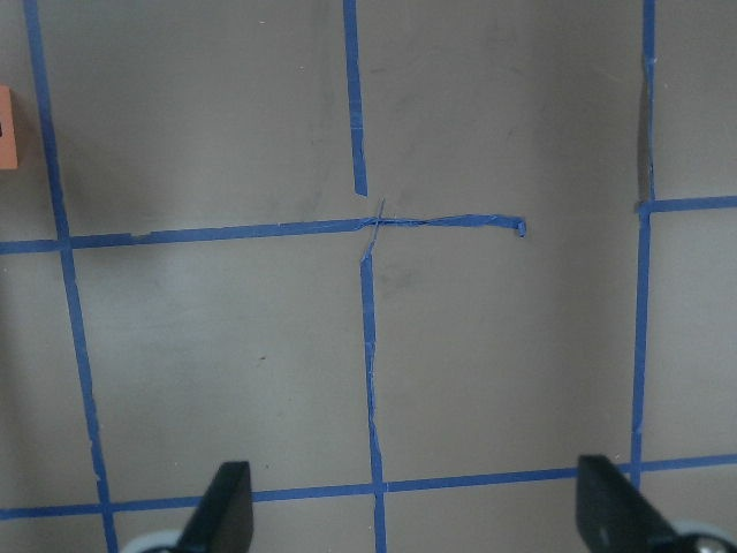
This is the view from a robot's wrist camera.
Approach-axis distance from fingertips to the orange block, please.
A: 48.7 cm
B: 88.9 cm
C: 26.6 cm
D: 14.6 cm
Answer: C: 26.6 cm
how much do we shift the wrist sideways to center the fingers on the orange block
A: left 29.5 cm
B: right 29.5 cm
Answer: A: left 29.5 cm
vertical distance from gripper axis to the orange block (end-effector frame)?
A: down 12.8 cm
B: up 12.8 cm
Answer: B: up 12.8 cm
